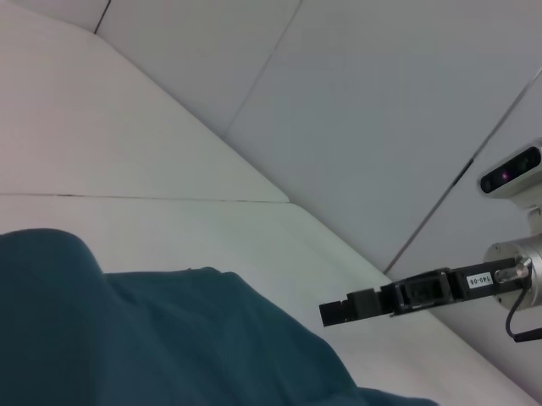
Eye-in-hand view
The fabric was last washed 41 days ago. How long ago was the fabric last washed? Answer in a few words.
41 days ago

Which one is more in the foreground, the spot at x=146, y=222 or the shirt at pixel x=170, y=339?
The shirt at pixel x=170, y=339

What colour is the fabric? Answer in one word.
Teal

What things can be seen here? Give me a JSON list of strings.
["crumpled cloth", "white table", "grey wall panels", "black robot gripper"]

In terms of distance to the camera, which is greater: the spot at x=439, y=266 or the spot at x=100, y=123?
The spot at x=439, y=266

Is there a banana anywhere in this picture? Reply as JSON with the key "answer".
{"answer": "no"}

